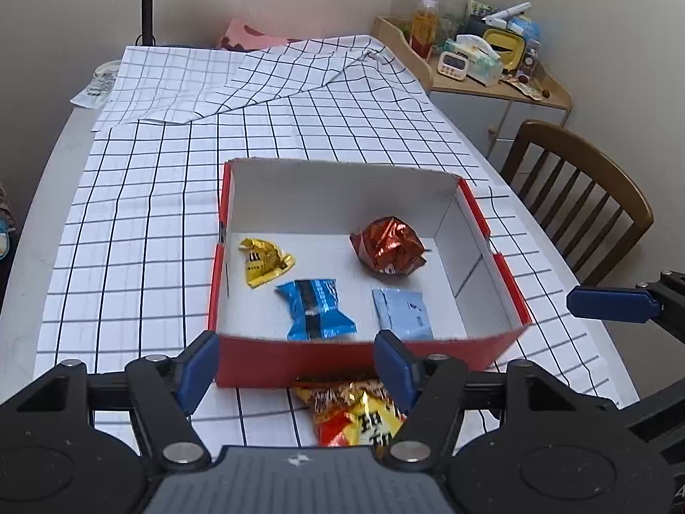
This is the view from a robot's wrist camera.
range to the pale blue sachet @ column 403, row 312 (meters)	0.409
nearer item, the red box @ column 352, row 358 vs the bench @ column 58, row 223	red box
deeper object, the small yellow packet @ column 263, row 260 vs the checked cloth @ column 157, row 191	checked cloth
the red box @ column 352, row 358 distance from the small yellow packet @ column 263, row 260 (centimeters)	16.8
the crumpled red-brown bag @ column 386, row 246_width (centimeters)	7.2
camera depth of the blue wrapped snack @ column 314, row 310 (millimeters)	378
